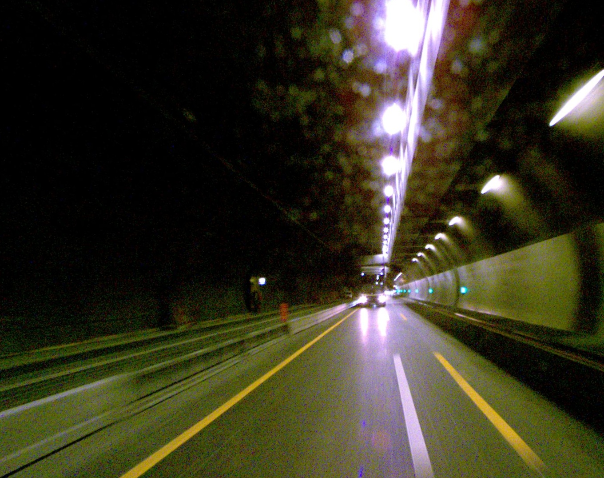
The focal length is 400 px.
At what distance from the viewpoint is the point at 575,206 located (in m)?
9.92

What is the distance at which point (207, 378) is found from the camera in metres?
8.12

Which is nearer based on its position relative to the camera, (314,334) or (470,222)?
(314,334)

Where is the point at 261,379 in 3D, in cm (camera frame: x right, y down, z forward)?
(-75, 275, 797)

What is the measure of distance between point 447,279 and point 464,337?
23382 mm

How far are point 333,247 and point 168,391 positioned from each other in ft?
147

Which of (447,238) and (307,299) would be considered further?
(307,299)

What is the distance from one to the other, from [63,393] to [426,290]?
5016 centimetres

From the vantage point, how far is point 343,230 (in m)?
42.4

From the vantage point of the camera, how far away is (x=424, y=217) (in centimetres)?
2011

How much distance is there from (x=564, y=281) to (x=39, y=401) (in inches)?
530

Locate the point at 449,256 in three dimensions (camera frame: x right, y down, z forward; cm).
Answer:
(1131, 124, 2929)

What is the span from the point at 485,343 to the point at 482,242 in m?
9.88

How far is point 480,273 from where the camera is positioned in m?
22.4

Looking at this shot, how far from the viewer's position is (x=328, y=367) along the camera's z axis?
28.7ft

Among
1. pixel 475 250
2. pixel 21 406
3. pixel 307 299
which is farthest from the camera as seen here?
pixel 307 299

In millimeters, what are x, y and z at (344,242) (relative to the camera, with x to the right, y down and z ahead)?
(5848, 411, 52227)

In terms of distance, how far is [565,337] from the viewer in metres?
10.6

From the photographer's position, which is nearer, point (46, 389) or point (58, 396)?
point (58, 396)

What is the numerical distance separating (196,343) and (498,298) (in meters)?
14.0

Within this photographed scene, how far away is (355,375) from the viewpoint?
7677 millimetres

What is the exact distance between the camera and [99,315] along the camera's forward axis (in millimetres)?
17006

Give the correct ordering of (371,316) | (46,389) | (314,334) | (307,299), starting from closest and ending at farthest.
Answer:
(46,389) → (314,334) → (371,316) → (307,299)
